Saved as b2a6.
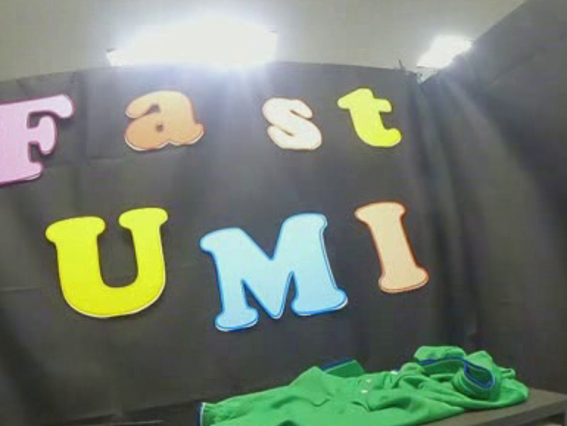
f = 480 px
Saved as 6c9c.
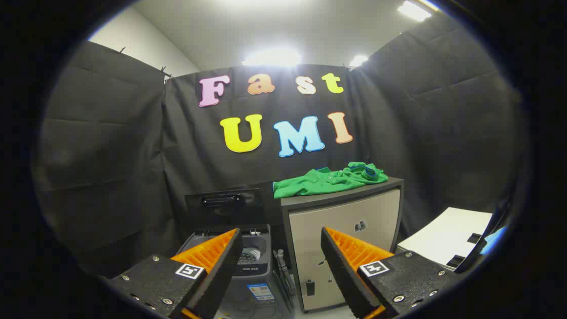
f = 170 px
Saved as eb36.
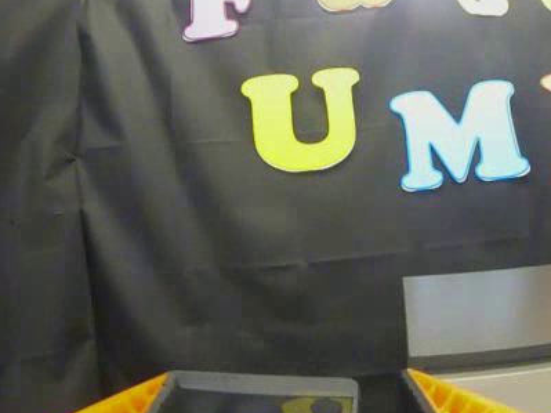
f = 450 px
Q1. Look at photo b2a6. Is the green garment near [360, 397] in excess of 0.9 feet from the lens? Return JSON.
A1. {"value": true}

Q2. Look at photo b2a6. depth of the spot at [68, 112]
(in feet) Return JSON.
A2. {"value_ft": 4.4}

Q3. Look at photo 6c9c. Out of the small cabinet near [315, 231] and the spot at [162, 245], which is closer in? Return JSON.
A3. {"value": "small cabinet near [315, 231]"}

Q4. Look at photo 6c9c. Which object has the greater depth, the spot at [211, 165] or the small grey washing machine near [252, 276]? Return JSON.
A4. {"value": "spot at [211, 165]"}

